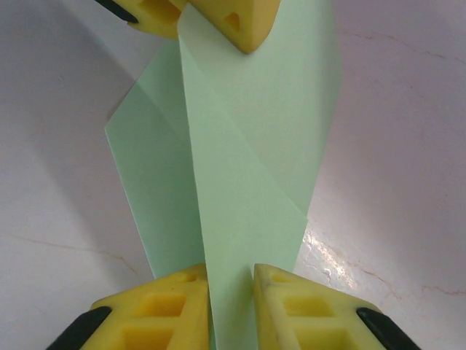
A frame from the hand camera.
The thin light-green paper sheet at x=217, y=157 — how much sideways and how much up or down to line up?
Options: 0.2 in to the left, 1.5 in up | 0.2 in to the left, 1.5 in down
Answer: 0.2 in to the left, 1.5 in up
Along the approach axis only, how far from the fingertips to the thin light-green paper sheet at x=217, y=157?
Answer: 0.4 in.
